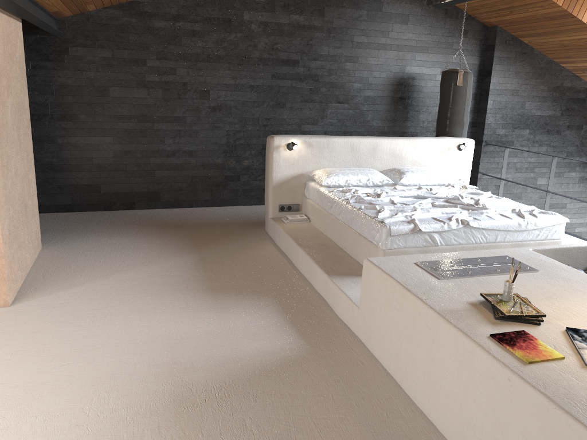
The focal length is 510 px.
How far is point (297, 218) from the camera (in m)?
5.598
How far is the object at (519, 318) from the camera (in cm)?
260.6
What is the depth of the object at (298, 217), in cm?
560.3
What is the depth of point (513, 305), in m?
2.603
